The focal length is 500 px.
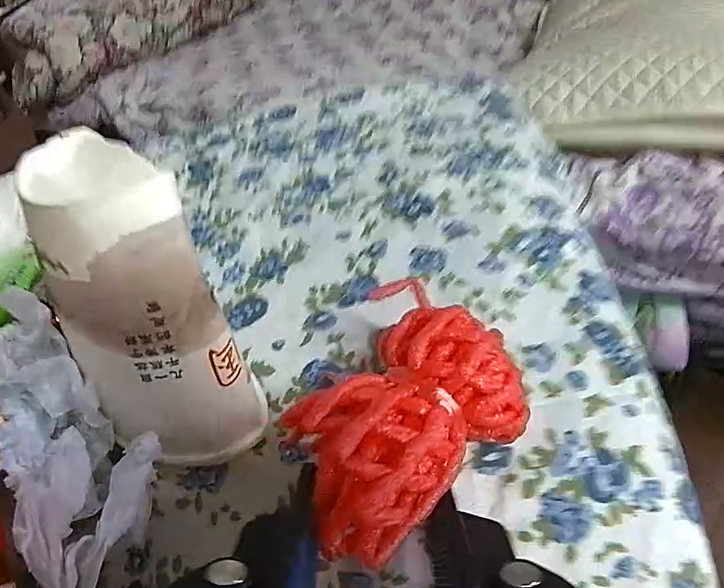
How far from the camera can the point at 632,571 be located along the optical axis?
103 mm

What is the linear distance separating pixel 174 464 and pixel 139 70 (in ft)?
3.448

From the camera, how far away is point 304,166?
24.6 centimetres

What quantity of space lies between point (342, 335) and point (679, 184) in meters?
0.319

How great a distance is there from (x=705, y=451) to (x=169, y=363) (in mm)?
755

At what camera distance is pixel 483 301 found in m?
0.169

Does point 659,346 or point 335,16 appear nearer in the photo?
point 659,346

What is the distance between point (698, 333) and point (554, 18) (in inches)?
22.65

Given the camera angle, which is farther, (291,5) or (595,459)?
(291,5)

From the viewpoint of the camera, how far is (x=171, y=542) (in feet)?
0.414

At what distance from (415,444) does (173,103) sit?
0.796 metres

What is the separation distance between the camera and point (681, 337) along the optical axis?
0.375 metres

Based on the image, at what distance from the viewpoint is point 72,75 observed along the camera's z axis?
92.5 cm

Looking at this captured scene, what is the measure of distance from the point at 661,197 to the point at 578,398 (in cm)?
28.5

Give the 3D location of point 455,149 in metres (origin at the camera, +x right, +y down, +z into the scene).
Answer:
(0.045, -0.070, 0.235)

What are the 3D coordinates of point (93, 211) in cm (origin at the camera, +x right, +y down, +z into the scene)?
(-5.6, -1.9, 9.4)

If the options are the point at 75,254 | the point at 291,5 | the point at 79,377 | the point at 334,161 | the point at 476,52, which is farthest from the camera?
the point at 291,5

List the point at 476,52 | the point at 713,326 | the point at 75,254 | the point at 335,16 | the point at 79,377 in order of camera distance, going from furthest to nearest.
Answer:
the point at 335,16
the point at 476,52
the point at 713,326
the point at 79,377
the point at 75,254

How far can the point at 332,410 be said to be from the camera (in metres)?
0.112

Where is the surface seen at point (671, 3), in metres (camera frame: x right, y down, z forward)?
(0.382, -0.383, 0.471)

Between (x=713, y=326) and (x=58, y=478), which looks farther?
(x=713, y=326)

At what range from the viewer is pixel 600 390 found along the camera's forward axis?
14.1 centimetres

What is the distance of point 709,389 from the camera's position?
2.136 ft
